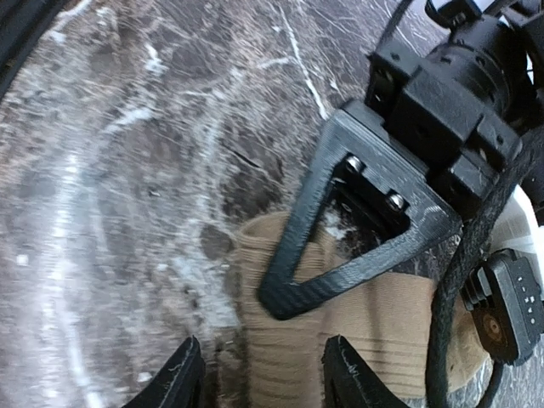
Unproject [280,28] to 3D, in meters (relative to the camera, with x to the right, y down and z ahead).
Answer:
(0.014, -0.152, 0.221)

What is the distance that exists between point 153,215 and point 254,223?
4.5cm

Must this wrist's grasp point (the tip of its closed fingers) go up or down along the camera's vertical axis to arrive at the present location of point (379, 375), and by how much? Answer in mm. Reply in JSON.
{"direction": "down", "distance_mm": 40}

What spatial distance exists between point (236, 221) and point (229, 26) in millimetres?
158

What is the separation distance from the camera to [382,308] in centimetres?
14.2

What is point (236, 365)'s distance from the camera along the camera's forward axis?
0.365 feet

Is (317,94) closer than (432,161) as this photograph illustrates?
No

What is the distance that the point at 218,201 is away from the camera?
5.45 inches

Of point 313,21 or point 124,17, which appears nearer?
point 124,17

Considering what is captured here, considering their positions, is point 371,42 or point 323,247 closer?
point 323,247

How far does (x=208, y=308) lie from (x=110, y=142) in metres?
0.092

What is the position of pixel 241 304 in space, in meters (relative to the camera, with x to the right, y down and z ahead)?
(-0.010, 0.044, 0.123)

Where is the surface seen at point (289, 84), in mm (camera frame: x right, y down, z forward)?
(18, -84, 192)

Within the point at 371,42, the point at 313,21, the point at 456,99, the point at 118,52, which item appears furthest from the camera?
the point at 371,42

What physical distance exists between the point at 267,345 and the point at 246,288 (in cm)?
2.5

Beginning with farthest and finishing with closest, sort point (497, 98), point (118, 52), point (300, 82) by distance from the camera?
point (300, 82) → point (118, 52) → point (497, 98)

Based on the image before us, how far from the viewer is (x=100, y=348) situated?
9.3cm

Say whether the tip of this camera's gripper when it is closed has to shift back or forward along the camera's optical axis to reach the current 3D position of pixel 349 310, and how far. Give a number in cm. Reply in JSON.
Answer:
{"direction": "forward", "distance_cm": 4.6}

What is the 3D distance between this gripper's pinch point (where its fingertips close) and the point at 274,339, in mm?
15

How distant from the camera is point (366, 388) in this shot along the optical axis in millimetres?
60

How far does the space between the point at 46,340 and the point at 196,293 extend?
69mm

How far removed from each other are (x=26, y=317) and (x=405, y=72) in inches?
6.65

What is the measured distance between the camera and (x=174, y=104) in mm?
150

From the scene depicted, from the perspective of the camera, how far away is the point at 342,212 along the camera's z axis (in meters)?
0.164

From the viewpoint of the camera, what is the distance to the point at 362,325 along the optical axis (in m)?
0.138

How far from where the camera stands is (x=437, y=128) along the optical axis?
0.080m

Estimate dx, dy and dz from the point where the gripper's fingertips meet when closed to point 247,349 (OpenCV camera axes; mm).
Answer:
(-7, 11, 22)
